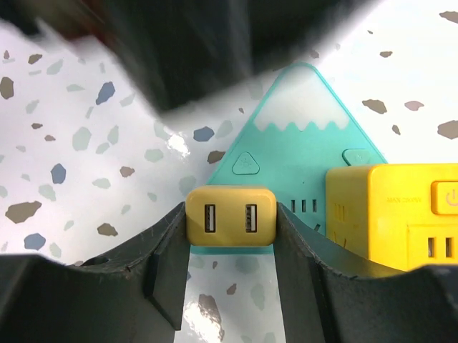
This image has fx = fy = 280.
Q: If the yellow plug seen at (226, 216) shifted slightly left in the frame, would the horizontal distance between the yellow plug and the yellow cube adapter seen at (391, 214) shrink?
A: no
Q: Is the yellow cube adapter's center x pixel coordinate greater than the yellow plug's?
A: yes
